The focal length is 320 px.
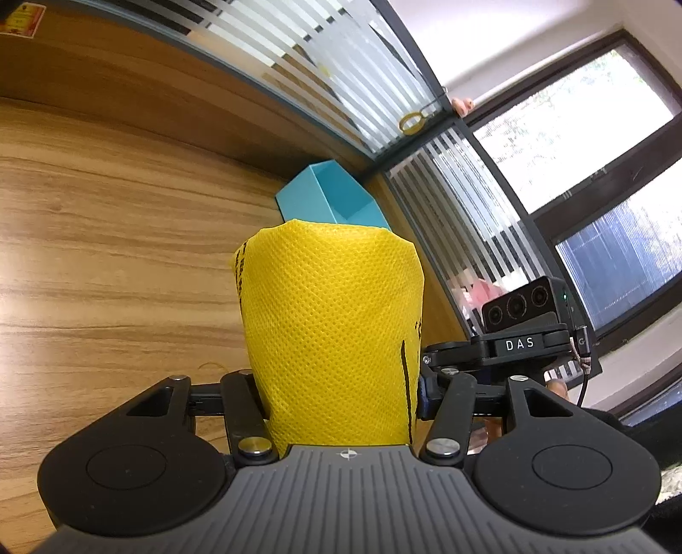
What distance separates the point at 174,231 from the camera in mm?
330

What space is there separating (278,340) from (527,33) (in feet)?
6.376

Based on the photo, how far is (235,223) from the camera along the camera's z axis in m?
0.427

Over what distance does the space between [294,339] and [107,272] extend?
0.255m

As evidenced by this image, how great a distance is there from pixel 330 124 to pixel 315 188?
5.33 inches

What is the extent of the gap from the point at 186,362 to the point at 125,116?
1.097 ft

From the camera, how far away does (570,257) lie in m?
1.244

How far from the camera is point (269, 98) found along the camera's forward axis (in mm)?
409

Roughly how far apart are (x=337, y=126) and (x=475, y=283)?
1.327ft

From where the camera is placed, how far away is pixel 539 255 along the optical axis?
540 mm

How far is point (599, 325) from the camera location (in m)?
1.126

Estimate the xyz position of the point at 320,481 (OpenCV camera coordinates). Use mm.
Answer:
(-5, 39, 53)

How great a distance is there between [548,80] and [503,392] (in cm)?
189.1

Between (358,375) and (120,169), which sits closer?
(358,375)

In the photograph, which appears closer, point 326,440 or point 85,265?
point 326,440

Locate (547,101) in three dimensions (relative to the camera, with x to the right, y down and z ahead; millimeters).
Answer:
(1056, -941, 1249)

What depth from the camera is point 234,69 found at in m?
0.338

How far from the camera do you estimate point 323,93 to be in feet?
1.488

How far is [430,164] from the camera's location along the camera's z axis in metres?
0.655

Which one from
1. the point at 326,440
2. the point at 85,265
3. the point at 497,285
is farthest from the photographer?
the point at 497,285

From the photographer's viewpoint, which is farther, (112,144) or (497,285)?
(497,285)

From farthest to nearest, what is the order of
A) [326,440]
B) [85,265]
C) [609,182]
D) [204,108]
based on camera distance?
[609,182], [204,108], [85,265], [326,440]

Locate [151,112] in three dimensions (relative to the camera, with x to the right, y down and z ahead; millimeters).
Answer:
(-268, -226, 329)
